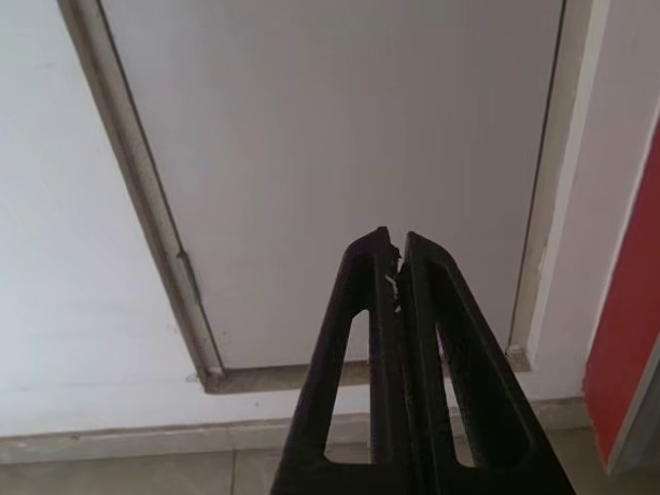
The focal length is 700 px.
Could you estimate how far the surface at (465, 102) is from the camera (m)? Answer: Somewhere near 0.873 m.
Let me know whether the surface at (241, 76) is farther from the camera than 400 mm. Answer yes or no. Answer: Yes
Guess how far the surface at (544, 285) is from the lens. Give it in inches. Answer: The camera is 42.7 in from the surface at (544, 285).
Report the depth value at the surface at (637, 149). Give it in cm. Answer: 88.5 cm from the camera.
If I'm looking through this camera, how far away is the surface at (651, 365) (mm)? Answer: I'd estimate 906 mm.
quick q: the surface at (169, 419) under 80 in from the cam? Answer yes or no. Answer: Yes
